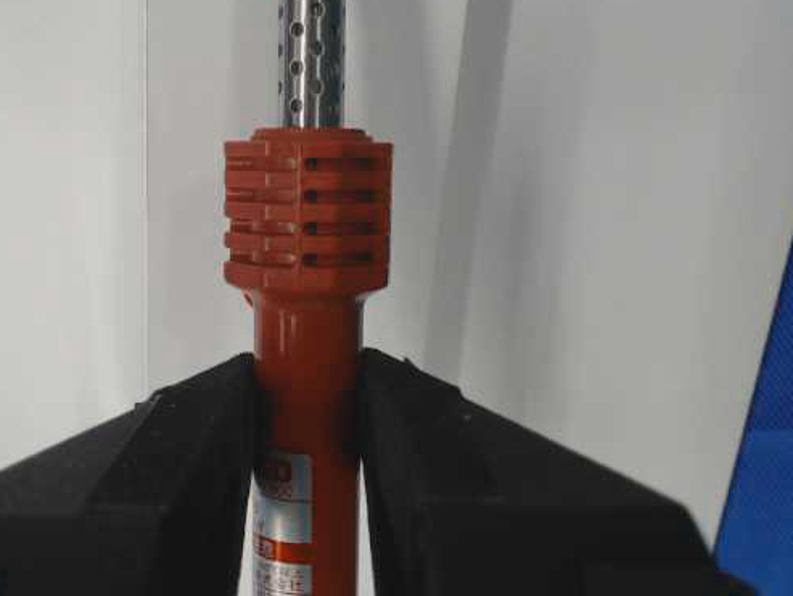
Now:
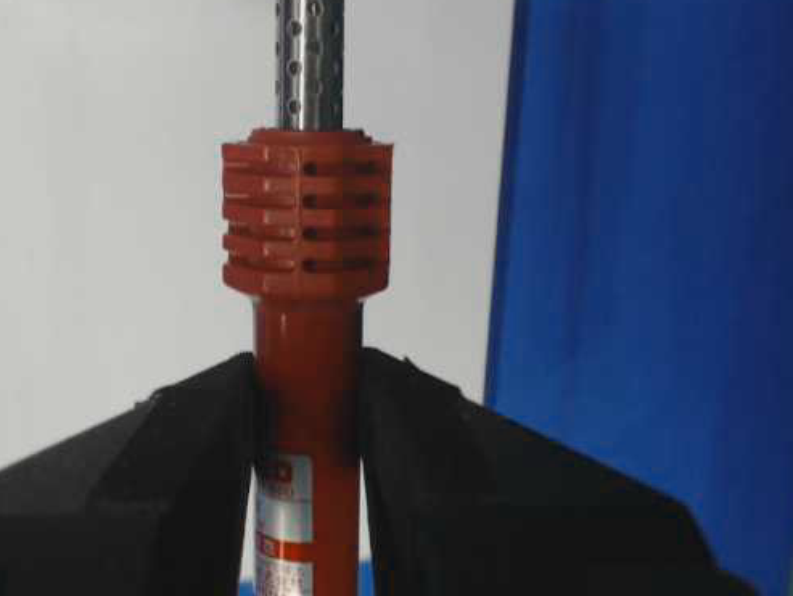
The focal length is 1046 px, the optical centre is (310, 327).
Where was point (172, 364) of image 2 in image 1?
out of view
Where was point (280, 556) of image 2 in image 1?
moved
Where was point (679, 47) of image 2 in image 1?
out of view
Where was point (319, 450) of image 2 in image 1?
moved
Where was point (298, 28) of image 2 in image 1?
moved
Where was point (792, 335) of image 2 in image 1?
out of view
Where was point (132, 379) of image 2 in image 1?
out of view
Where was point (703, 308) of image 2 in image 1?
out of view
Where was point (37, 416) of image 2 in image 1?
out of view
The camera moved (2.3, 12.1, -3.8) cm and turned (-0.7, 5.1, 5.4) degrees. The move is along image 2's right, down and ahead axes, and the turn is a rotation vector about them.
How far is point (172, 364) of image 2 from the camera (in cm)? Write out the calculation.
In image 1: out of view, so can't triangulate
Estimated depth ≈ 34.1 cm
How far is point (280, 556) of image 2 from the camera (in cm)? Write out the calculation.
In image 1: it moved, so can't triangulate
Estimated depth ≈ 15.8 cm
